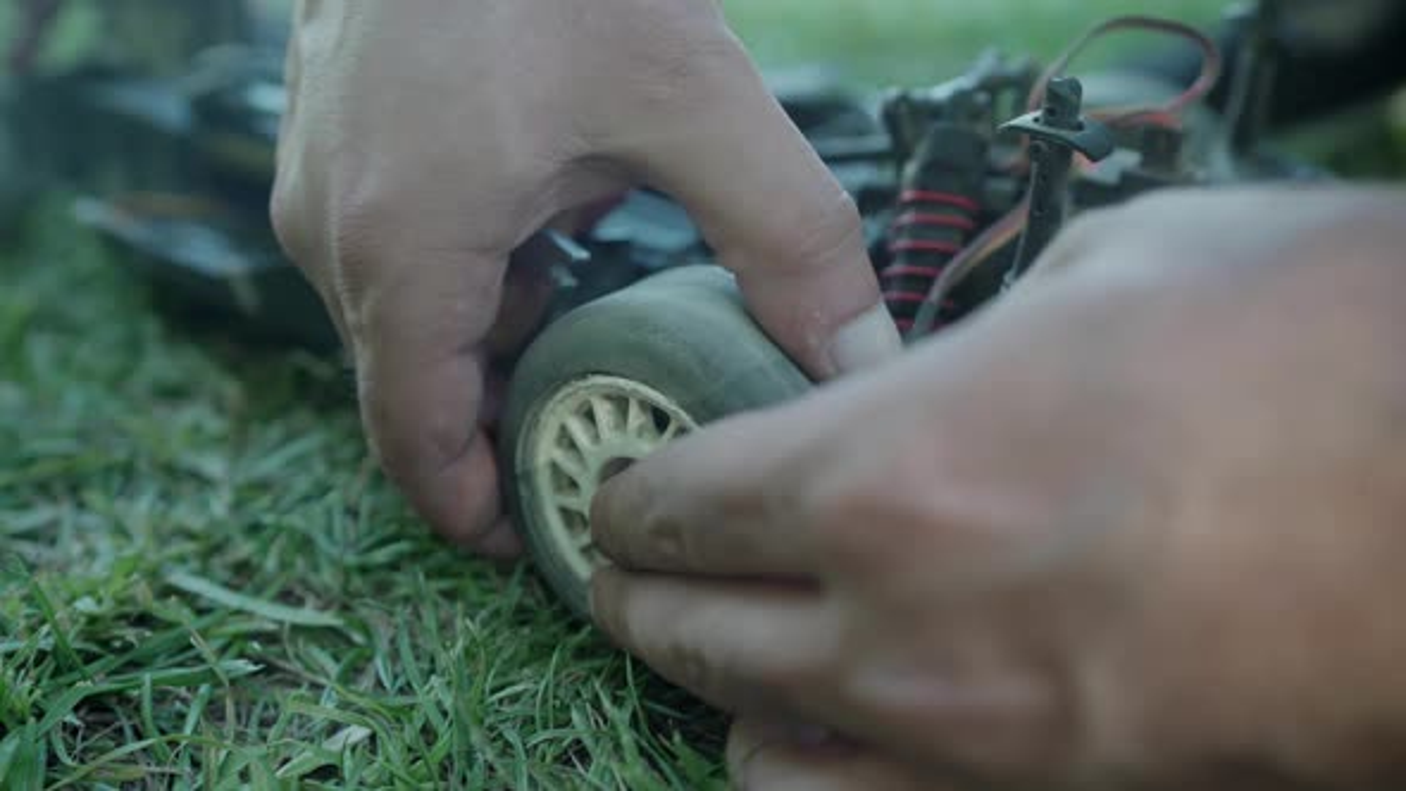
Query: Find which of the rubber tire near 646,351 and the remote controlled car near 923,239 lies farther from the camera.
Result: My answer is the remote controlled car.
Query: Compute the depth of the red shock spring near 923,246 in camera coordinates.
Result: Close to 43.3 centimetres.
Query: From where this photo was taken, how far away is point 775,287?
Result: Its depth is about 38.4 centimetres.
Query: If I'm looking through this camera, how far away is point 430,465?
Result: Approximately 42.4 centimetres.
